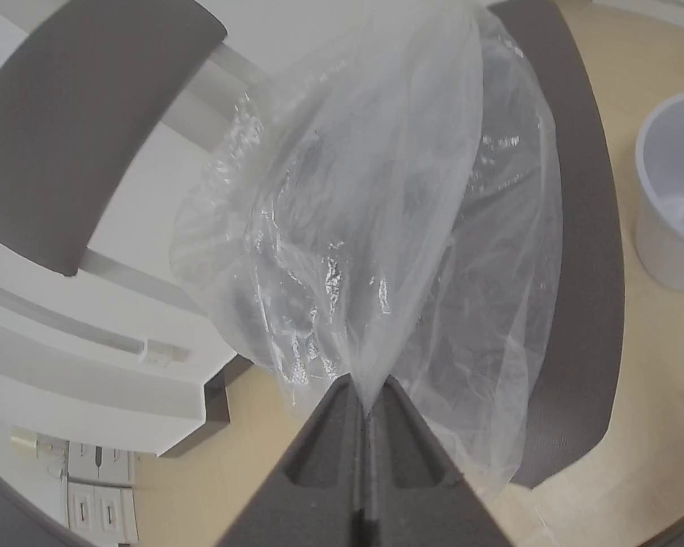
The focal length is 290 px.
camera range to the spot at (235, 479):
90cm
proximity winner the spot at (131, 202) vs the spot at (120, 358):
The spot at (131, 202)
measured depth of the spot at (281, 29):
54cm
farther from lens, the spot at (242, 412) or the spot at (112, 139):
The spot at (242, 412)
